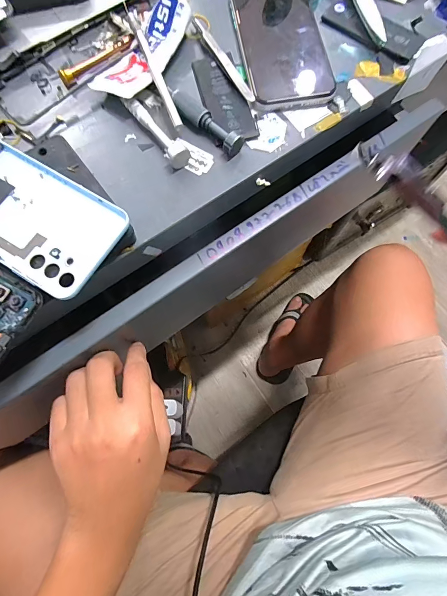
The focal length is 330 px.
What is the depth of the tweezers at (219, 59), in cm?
30.1
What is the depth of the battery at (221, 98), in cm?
29.6
